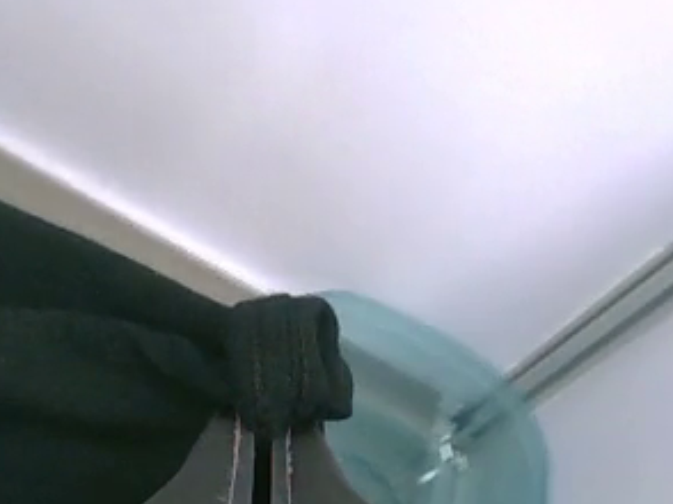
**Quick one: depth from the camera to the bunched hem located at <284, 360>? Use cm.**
~13.5 centimetres

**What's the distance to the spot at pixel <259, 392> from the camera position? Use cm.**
~13.3 centimetres

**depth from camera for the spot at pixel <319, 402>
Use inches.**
~5.3 inches

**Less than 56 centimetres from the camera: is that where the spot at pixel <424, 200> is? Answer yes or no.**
no

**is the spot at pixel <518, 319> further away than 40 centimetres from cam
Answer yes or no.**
yes

